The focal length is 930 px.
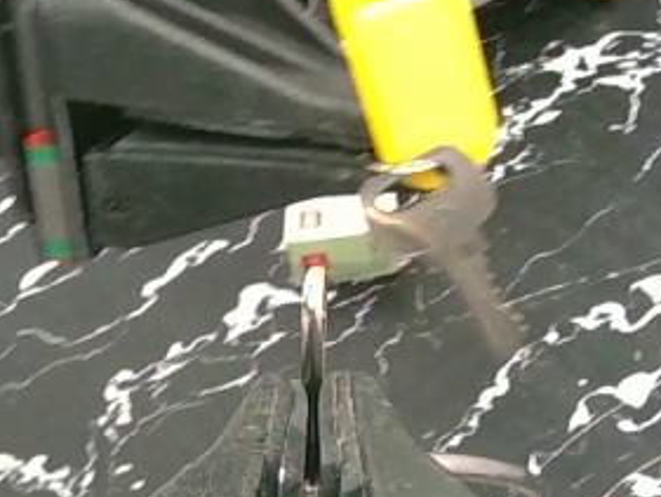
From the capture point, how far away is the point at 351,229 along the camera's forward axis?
45.1 cm

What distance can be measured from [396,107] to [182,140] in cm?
4.9

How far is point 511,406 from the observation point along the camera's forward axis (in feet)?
1.345

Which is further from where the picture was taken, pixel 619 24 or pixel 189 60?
pixel 619 24

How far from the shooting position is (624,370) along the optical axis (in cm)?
41.4

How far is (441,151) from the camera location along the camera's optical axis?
0.170m

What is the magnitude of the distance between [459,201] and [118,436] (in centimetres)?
29.9

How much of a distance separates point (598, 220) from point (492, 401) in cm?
12.6

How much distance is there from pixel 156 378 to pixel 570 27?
0.349 m

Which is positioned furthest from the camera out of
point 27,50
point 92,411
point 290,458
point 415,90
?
point 92,411

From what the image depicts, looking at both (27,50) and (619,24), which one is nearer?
(27,50)

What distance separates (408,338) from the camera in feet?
1.458

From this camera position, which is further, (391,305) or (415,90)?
(391,305)

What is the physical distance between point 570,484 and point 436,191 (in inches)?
9.66

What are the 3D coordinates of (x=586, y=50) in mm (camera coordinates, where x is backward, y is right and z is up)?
(-579, 160, 123)

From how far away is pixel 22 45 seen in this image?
0.189 metres

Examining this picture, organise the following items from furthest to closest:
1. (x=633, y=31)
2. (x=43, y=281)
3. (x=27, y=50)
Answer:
(x=633, y=31), (x=43, y=281), (x=27, y=50)

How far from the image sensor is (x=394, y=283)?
46.9 centimetres

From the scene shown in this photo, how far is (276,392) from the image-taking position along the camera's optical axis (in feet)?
0.439

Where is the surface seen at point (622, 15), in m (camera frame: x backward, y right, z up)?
(-0.600, 0.189, 0.150)

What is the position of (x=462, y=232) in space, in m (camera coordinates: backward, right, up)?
(-0.179, 0.025, 0.003)

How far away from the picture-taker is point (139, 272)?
1.652 feet

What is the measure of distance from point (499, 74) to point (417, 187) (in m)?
0.421
